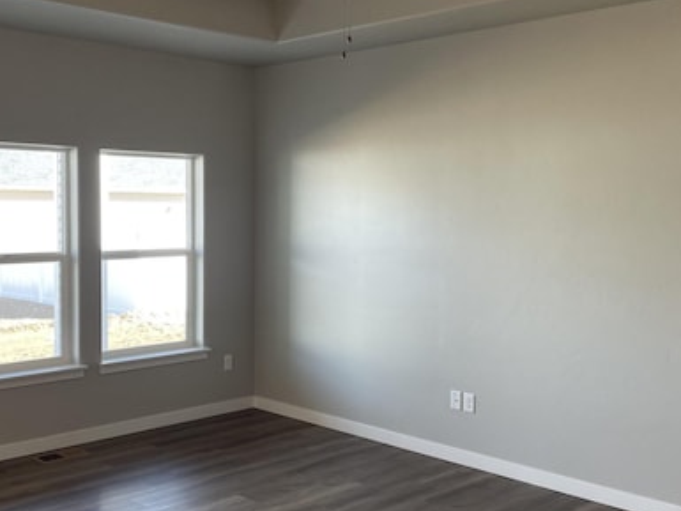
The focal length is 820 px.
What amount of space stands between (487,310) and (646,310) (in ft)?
2.94

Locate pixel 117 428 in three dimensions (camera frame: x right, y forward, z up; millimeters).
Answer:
(-1473, 5302, -1146)

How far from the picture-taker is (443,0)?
430 centimetres

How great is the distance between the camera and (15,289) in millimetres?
4864

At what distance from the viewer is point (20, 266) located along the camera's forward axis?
192 inches

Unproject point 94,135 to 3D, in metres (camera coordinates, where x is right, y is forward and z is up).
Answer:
(-1.56, 5.07, 0.76)

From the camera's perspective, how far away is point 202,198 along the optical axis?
19.0 feet

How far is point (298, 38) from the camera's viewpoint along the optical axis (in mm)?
5025

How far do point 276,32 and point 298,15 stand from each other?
185 mm

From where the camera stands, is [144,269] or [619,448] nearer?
[619,448]

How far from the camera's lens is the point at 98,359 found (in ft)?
17.0

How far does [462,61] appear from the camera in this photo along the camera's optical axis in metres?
4.84

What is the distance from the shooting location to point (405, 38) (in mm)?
4954

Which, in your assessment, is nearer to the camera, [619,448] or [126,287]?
[619,448]

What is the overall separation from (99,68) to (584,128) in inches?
115

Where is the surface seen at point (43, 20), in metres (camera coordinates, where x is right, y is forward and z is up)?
(-1.65, 4.42, 1.31)

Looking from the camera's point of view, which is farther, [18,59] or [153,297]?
[153,297]

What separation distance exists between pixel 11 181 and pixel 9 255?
45 centimetres

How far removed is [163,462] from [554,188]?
2716 millimetres

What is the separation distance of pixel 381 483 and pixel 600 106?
91.3 inches

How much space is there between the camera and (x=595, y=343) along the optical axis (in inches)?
173
